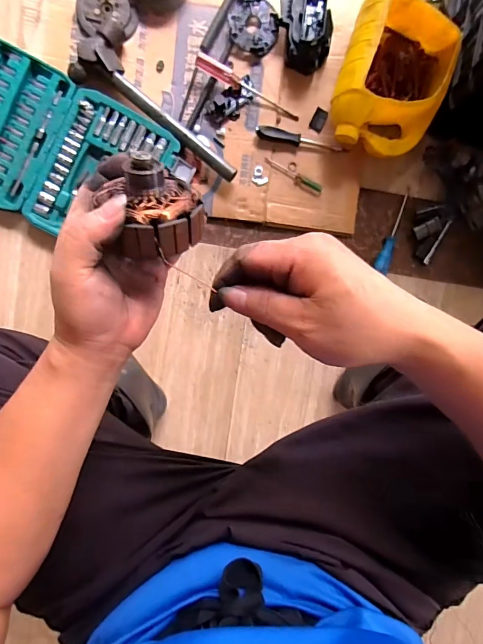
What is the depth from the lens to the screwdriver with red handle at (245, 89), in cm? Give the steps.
Edge pixels: (196, 58), (299, 118)
Physical size across the view ≈ 21.1 cm
Size in the image = √((299 − 196)² + (118 − 58)²) = 119 px
Focal length ≈ 390 px
Depth = focal length × physical size ÷ size in the image = 390 × 21.1 ÷ 119 = 69.2 cm
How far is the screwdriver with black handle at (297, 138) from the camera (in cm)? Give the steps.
Edge pixels: (255, 134), (344, 149)
Physical size across the view ≈ 16.0 cm
Size in the image = √((344 − 255)² + (149 − 134)²) = 90 px
Depth = focal length × physical size ÷ size in the image = 390 × 16.0 ÷ 90 = 69.3 cm
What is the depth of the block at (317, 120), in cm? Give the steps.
Edge pixels: (324, 109), (313, 131)
Physical size across the view ≈ 4.5 cm
Size in the image = √((324 − 313)² + (131 − 109)²) = 25 px
Depth = focal length × physical size ÷ size in the image = 390 × 4.5 ÷ 25 = 70.2 cm
